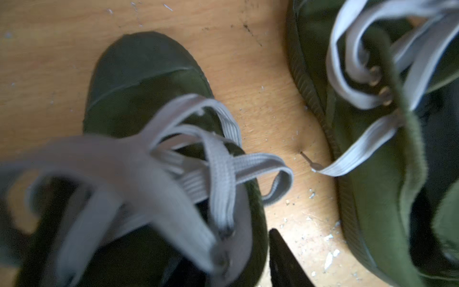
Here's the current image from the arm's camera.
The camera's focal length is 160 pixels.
> What lateral correction lines the TCP up with the green shoe at (399, 213), in m?
0.108 meters right
> What vertical correction in the tool frame aligns the tool tip with the green shoe at (399, 213), in m?
0.003 meters up
> how far forward along the gripper's axis is the green shoe at (399, 213) relative to the finger tips
Measure in m.
0.012 meters
